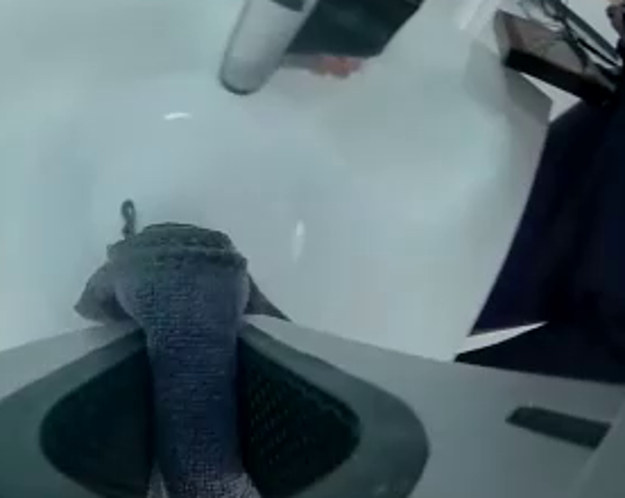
Question: For this photo, is the spot at (x=148, y=193) or the spot at (x=109, y=12) closer to the camera?
Answer: The spot at (x=148, y=193) is nearer the lens.

Question: What distance is the spot at (x=19, y=93) from the camera at?
Answer: The camera is 0.147 metres from the spot at (x=19, y=93).

Question: When you look at this photo, can you tell me which of the two, the spot at (x=189, y=19) or the spot at (x=320, y=14), is positioned farther away from the camera that took it?
Answer: The spot at (x=189, y=19) sits farther back.

Question: How far into the scene is the spot at (x=374, y=30), counting from the camera?
Answer: The spot at (x=374, y=30) sits about 0.189 metres away.

Question: How far from the camera would you say the spot at (x=182, y=195) is?
Answer: 0.168 metres from the camera.

Question: dist the spot at (x=374, y=30) to the spot at (x=189, y=19)?
Answer: It's about 0.147 metres.

